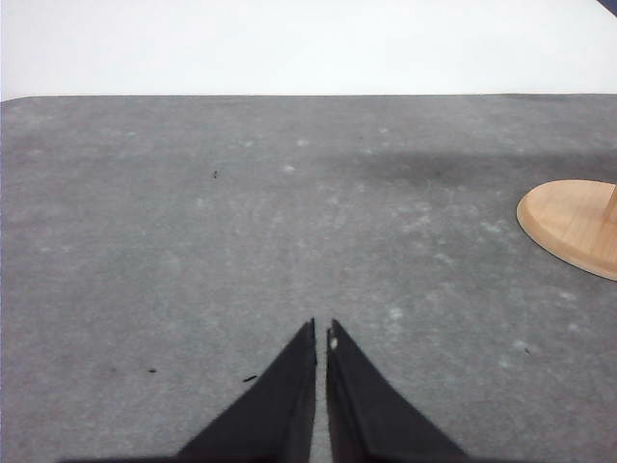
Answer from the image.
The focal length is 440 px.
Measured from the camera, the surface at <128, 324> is 28.1 centimetres away.
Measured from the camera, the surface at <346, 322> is 28.5 centimetres away.
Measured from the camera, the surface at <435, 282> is 32.1 centimetres away.
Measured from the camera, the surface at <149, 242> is 35.6 centimetres away.
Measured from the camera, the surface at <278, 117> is 61.7 centimetres away.
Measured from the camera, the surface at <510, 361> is 26.2 centimetres away.
